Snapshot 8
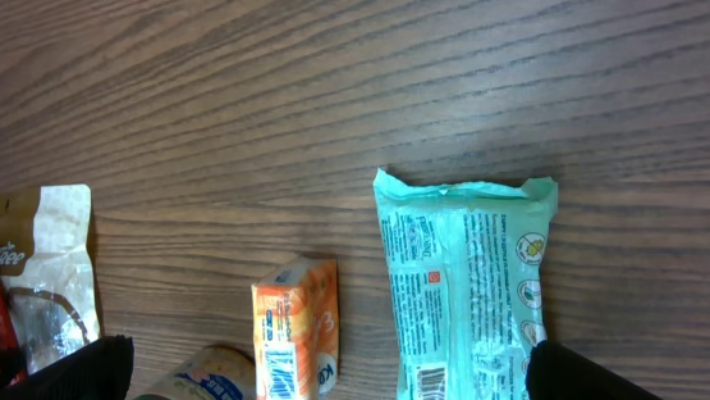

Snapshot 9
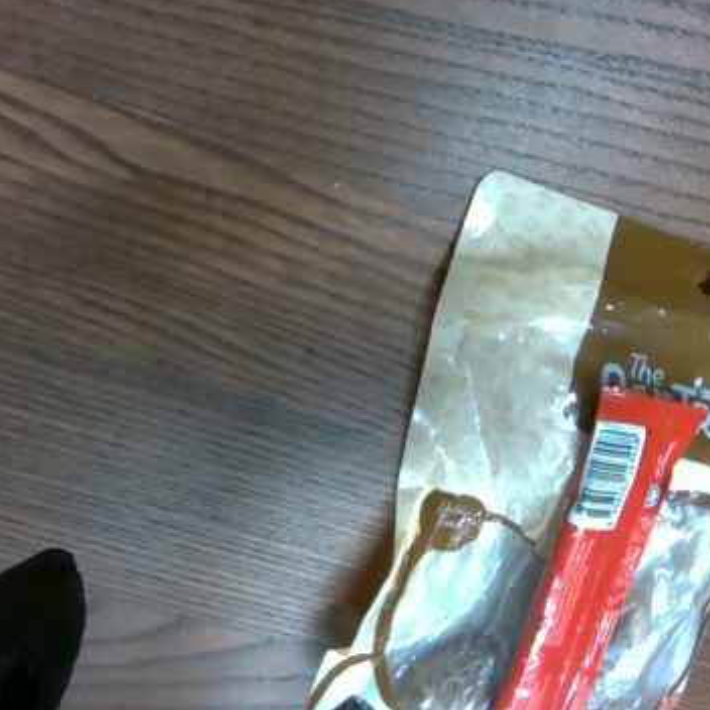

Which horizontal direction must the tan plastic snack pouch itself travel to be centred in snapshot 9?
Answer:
Left
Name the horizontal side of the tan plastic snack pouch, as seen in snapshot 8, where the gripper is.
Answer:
Right
